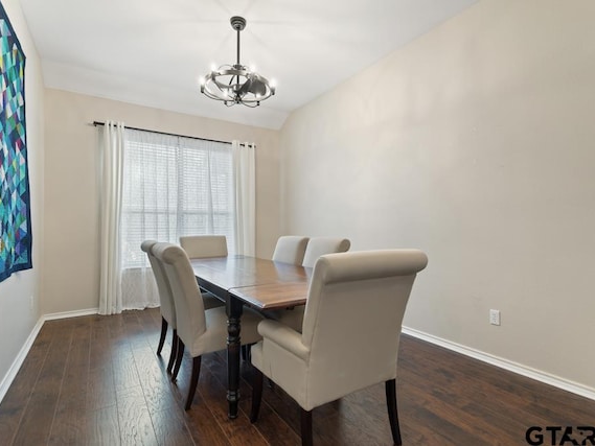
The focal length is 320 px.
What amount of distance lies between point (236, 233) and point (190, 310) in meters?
2.89

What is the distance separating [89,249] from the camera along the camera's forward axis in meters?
3.70

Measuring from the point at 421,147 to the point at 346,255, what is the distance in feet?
7.04

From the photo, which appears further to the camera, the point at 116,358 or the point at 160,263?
the point at 116,358

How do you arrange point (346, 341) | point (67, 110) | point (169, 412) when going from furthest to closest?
point (67, 110), point (169, 412), point (346, 341)

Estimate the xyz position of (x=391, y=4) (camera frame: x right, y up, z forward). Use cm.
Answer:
(75, 173, 254)

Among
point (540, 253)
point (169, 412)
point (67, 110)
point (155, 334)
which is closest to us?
point (169, 412)

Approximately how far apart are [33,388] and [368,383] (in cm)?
209

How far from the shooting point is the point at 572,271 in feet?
6.68

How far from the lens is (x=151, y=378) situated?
2155mm

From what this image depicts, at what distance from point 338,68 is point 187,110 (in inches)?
81.8

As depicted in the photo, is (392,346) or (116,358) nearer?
(392,346)

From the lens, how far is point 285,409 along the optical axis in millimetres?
1792

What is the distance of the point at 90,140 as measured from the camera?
3725 mm

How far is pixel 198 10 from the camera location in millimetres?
2550

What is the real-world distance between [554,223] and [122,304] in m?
4.26

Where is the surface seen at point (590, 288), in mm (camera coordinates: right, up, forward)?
(1786, -402, 1967)

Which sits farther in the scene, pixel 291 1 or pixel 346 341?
pixel 291 1

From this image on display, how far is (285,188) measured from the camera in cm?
499

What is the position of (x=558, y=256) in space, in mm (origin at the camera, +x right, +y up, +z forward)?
(1703, -218, 2099)

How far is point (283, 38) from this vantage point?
2.97 m

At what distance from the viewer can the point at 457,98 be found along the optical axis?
8.80 ft

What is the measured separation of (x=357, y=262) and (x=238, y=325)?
33.3 inches
